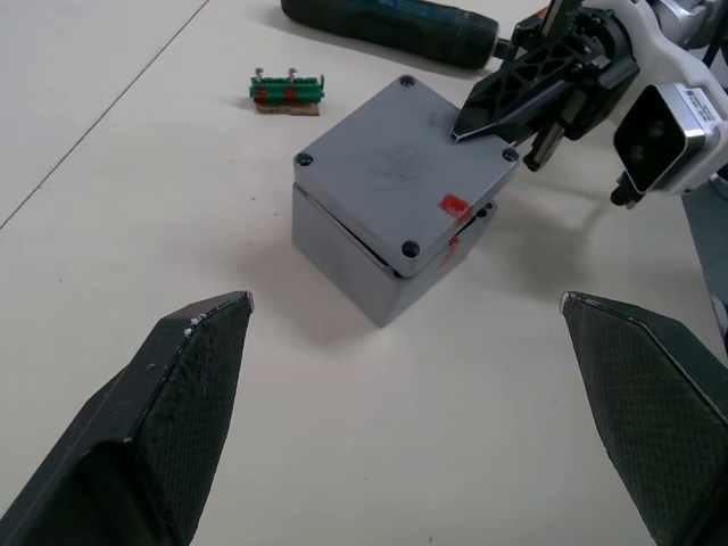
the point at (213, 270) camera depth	22.1 centimetres
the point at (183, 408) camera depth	6.7 centimetres
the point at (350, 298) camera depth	22.3 centimetres
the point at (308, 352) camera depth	20.4 centimetres
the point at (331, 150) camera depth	19.8 centimetres
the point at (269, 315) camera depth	21.1 centimetres
